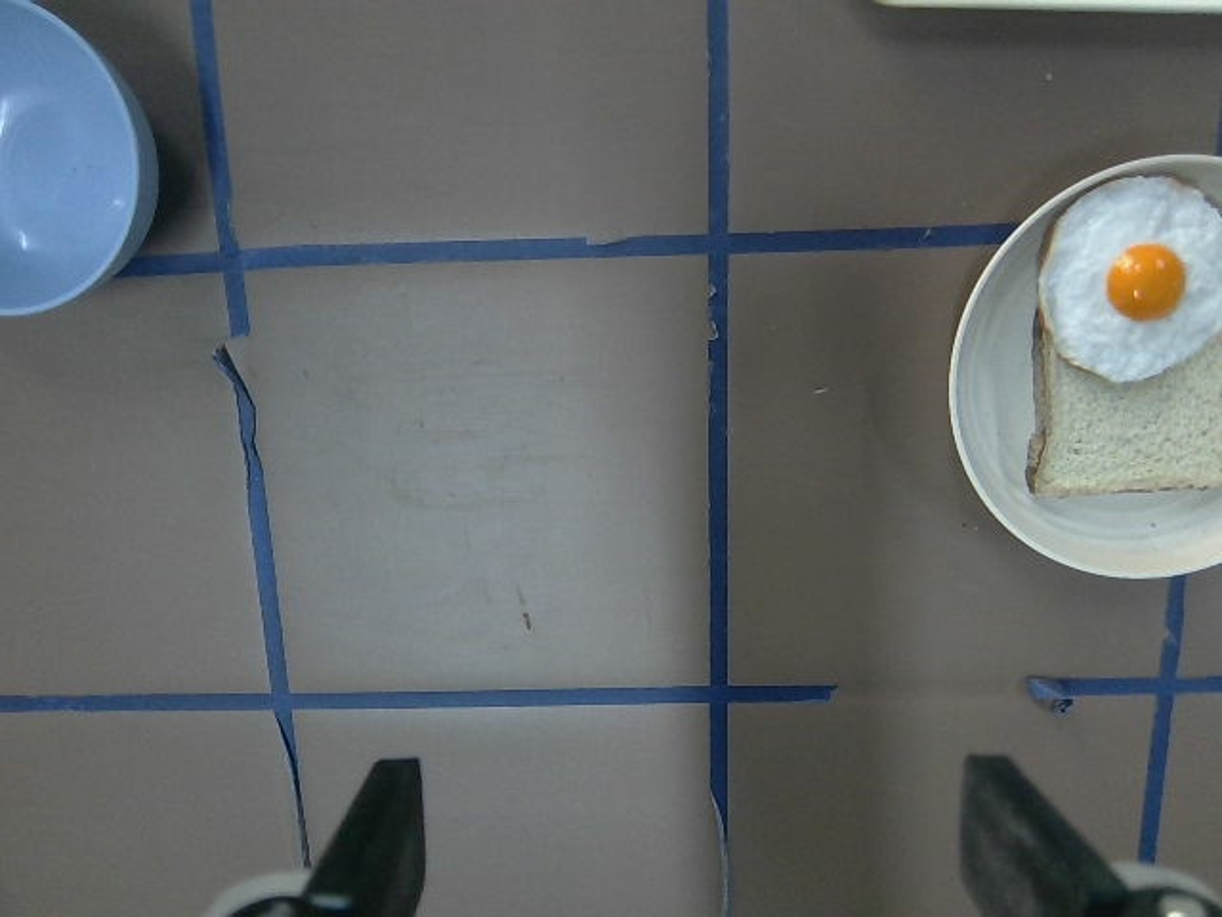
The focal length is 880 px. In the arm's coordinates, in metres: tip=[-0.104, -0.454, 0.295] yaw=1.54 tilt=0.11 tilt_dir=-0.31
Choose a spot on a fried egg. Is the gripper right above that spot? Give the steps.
Fried egg: at (1131, 272)
Spot straight below the gripper: (657, 451)
Error right in the picture ≈ 0.215 m
Error up in the picture ≈ 0.089 m
Picture right, in the arm's axes = (cos(yaw), sin(yaw)) = (cos(1.54), sin(1.54)) = (0.031, 1.000)
Picture up, in the arm's axes = (-sin(yaw), cos(yaw)) = (-1.000, 0.031)
Move = error right × picture right + error up × picture up = 0.215 × (0.031, 1.000) + 0.089 × (-1.000, 0.031) = (-0.082, 0.218) m
Target = tip + move = (-0.104, -0.454) + (-0.082, 0.218) = (-0.186, -0.236) m
Length of the move = √((-0.082)² + 0.218²) = 0.233 m
Lined up (within 0.02 m)? 0.233 ≥ 0.02, so no
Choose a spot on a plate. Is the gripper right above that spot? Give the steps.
Plate: at (1131, 535)
Spot straight below the gripper: (657, 451)
Error right in the picture ≈ 0.243 m
Error up in the picture ≈ -0.044 m
Picture right, in the arm's axes = (cos(yaw), sin(yaw)) = (cos(1.54), sin(1.54)) = (0.031, 1.000)
Picture up, in the arm's axes = (-sin(yaw), cos(yaw)) = (-1.000, 0.031)
Move = error right × picture right + error up × picture up = 0.243 × (0.031, 1.000) + (-0.044) × (-1.000, 0.031) = (0.052, 0.242) m
Target = tip + move = (-0.104, -0.454) + (0.052, 0.242) = (-0.052, -0.212) m
Length of the move = √(0.052² + 0.242²) = 0.248 m
Lined up (within 0.02 m)? 0.248 ≥ 0.02, so no
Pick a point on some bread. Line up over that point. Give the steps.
Bread: at (1110, 438)
Spot straight below the gripper: (657, 451)
Error right in the picture ≈ 0.222 m
Error up in the picture ≈ 0.009 m
Picture right, in the arm's axes = (cos(yaw), sin(yaw)) = (cos(1.54), sin(1.54)) = (0.031, 1.000)
Picture up, in the arm's axes = (-sin(yaw), cos(yaw)) = (-1.000, 0.031)
Move = error right × picture right + error up × picture up = 0.222 × (0.031, 1.000) + 0.009 × (-1.000, 0.031) = (-0.002, 0.222) m
Target = tip + move = (-0.104, -0.454) + (-0.002, 0.222) = (-0.106, -0.232) m
Length of the move = √((-0.002)² + 0.222²) = 0.222 m
Lined up to begin with (within 0.02 m)? 0.222 ≥ 0.02, so no
